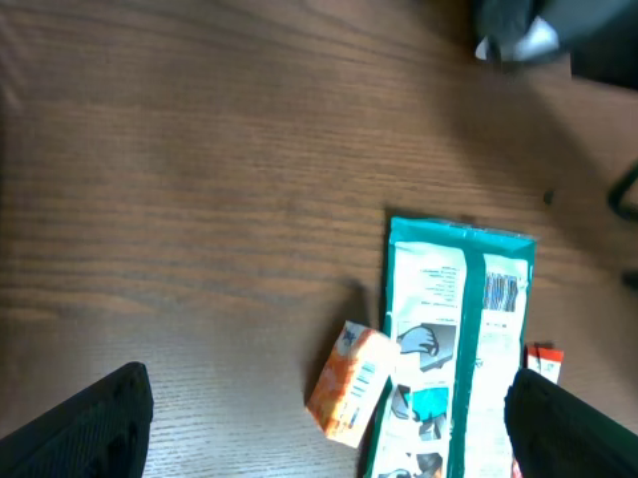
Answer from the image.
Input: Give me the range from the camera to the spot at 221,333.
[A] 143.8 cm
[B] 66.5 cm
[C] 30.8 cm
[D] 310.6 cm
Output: C
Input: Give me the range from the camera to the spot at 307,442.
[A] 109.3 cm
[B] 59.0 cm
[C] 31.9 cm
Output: C
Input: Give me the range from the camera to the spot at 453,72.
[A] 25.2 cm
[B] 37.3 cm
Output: B
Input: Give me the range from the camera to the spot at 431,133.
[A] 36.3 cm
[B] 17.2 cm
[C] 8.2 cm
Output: A
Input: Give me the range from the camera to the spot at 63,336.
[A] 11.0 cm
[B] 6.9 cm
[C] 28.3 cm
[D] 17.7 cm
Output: C
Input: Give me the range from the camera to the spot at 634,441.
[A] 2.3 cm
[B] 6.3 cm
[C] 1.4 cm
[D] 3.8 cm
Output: B
